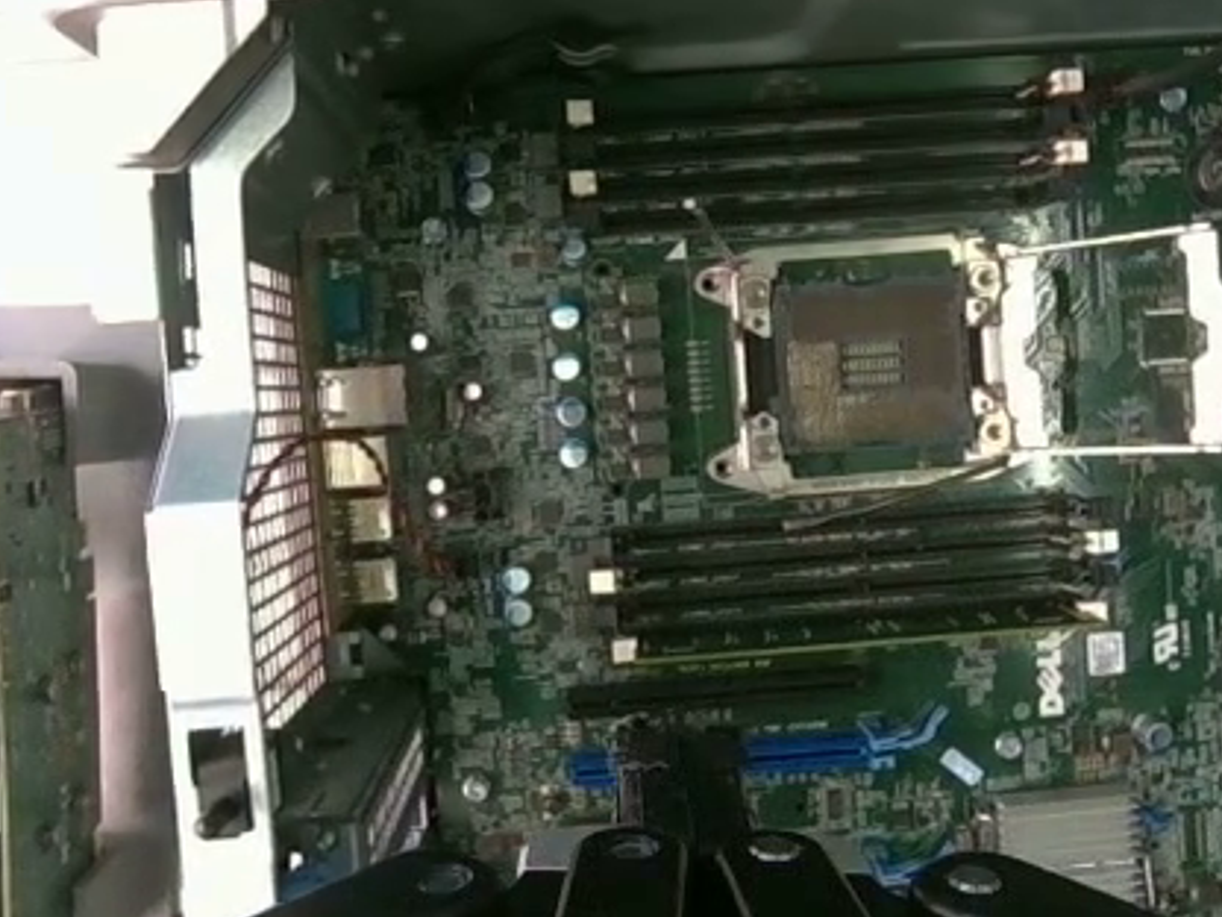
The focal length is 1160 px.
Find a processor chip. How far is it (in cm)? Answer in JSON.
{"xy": [868, 357], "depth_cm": 35.0}
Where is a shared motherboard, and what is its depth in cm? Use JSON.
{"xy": [856, 415], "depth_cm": 35.0}
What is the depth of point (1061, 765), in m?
0.357
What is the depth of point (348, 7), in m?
0.253
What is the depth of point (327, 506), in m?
0.327
